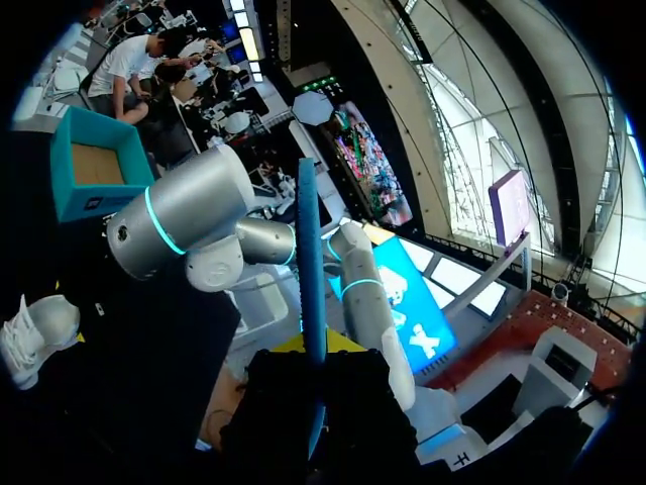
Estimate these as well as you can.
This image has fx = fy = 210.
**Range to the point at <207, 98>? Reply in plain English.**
The distance from the camera to the point at <207, 98> is 1.85 m.

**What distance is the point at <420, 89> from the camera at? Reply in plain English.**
In this image, the depth of the point at <420, 89> is roughly 4.05 m.

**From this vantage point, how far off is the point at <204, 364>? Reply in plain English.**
Seen from the camera, the point at <204, 364> lies at a depth of 0.55 m.

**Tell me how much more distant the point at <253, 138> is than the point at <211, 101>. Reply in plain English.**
The depth gap between the point at <211, 101> and the farther point at <253, 138> is 3.63 m.

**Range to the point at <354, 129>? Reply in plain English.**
Looking through the camera, the point at <354, 129> is about 5.66 m away.

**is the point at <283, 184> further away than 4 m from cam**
nope

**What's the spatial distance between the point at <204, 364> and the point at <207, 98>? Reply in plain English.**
The straight-line distance between the point at <204, 364> and the point at <207, 98> is 2.74 m.

